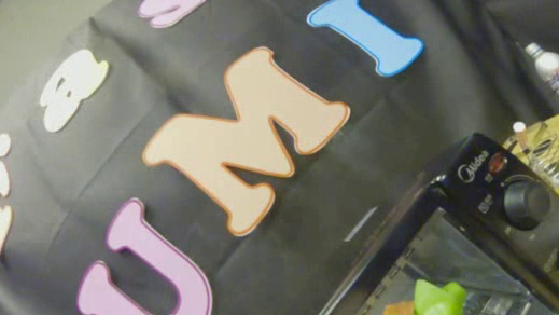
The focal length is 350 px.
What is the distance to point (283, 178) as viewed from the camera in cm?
69.3

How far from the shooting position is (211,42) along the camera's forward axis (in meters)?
0.81

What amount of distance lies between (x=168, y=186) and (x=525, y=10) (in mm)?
960

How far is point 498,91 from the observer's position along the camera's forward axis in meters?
0.76

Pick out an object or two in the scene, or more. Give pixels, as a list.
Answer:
- clear ribbed glass container (557, 161)
- black metal toaster oven (475, 275)

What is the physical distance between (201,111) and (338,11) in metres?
0.43

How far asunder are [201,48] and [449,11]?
0.64m

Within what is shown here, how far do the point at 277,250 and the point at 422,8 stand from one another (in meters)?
0.76

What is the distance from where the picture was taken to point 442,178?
0.576 feet

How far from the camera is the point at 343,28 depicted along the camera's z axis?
32.00 inches

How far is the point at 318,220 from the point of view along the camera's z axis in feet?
2.17

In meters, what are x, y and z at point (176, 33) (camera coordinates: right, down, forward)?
(-0.301, -0.371, 0.834)

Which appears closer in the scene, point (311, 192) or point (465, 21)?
point (311, 192)

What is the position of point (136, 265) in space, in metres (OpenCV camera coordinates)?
(-0.313, 0.215, 0.658)

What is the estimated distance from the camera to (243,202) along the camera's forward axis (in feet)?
2.23

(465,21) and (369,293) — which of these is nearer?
(369,293)

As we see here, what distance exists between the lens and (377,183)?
681 millimetres

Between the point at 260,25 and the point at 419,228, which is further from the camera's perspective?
the point at 260,25
